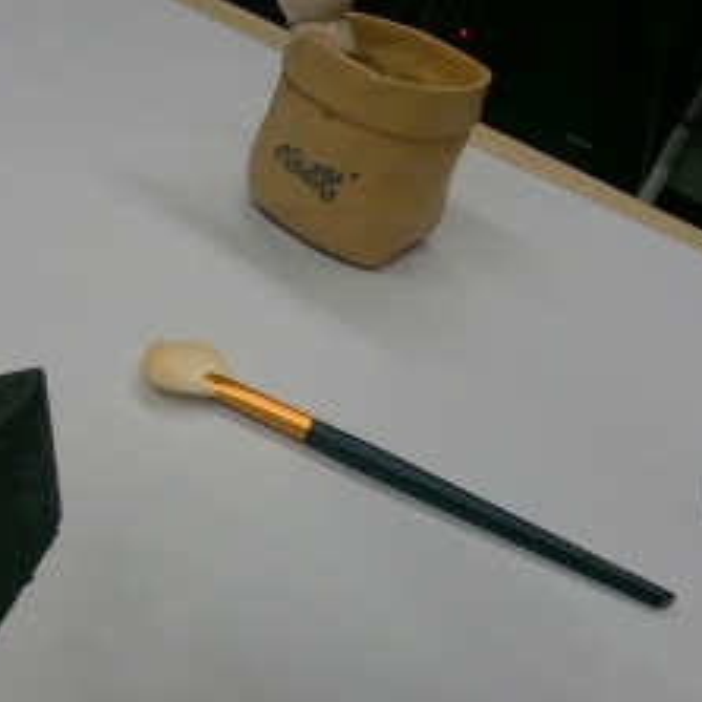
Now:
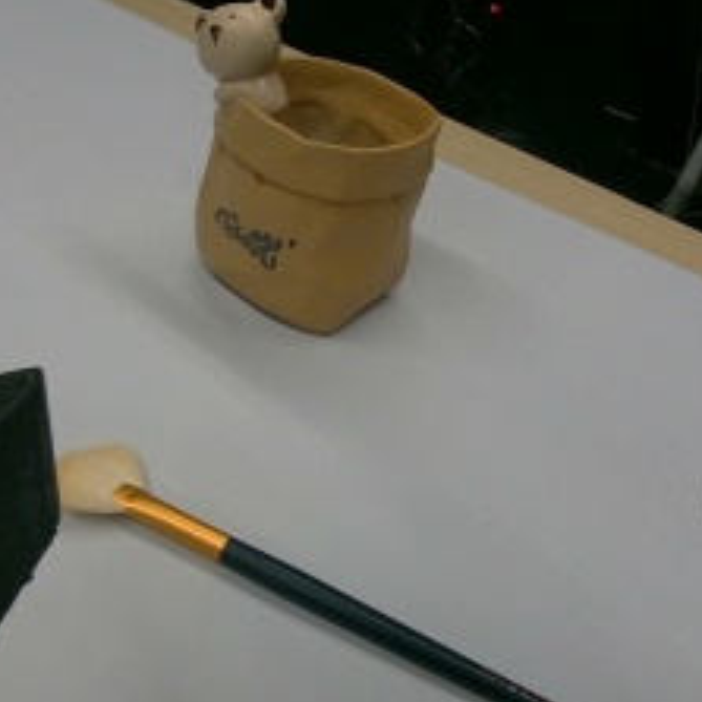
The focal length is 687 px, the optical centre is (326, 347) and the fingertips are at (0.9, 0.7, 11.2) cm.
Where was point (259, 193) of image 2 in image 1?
[326, 128]
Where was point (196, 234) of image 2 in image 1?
[248, 177]
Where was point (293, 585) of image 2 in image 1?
[377, 462]
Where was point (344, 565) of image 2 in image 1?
[414, 453]
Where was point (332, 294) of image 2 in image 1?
[383, 229]
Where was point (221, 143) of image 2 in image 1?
[291, 81]
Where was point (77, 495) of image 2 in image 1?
[171, 377]
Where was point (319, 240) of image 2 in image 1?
[380, 173]
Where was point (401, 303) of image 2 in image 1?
[434, 250]
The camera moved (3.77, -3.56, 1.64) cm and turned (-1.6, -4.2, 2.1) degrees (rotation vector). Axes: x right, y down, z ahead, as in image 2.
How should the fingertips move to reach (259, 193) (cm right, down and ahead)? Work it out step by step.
In image 1: (326, 128)
Lens distortion: small
Without the rotation = (326, 128) rotated by (1.6, 4.2, -2.1) degrees = (368, 105)
Shift in x = 368 − 259 = 109 px
Pixels from centre = 368 − 326 = 42 px
Depth = (focal length × move right − pixels from centre × move ahead) / shift = (687 × 3.77 − 42 × 1.64) / 109 = (2589.99 − 68.88) / 109 = 2521.11 / 109 = 23.1 cm
Right of the camera = (x − centre x) × depth / focal length = (259 − 326) × 23.1 / 687 = -2.3 cm
Down from the camera = (y − centre y) × depth / focal length = (193 − 347) × 23.1 / 687 = -5.2 cm
Offset = (right, down, depth) − fingertips = (-2.3, -5.2, 23.1) − (0.9, 0.7, 11.2) = (-3.2, -5.9, 11.9) cm
Between the fingers? no
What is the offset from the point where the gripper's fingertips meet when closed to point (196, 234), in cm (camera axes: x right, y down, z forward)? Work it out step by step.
In image 1: (248, 177)
Lens distortion: small
Without the rotation = (248, 177) rotated by (1.6, 4.2, -2.1) degrees = (292, 160)
Shift in x = 292 − 196 = 96 px
Pixels from centre = 292 − 326 = -34 px
Depth = (focal length × move right − pixels from centre × move ahead) / shift = (687 × 3.77 − (-34) × 1.64) / 96 = (2589.99 − (-55.76)) / 96 = 2645.75 / 96 = 27.6 cm
Right of the camera = (x − centre x) × depth / focal length = (196 − 326) × 27.6 / 687 = -5.2 cm
Down from the camera = (y − centre y) × depth / focal length = (234 − 347) × 27.6 / 687 = -4.5 cm
Offset = (right, down, depth) − fingertips = (-5.2, -4.5, 27.6) − (0.9, 0.7, 11.2) = (-6.1, -5.2, 16.4) cm
Between the fingers? no
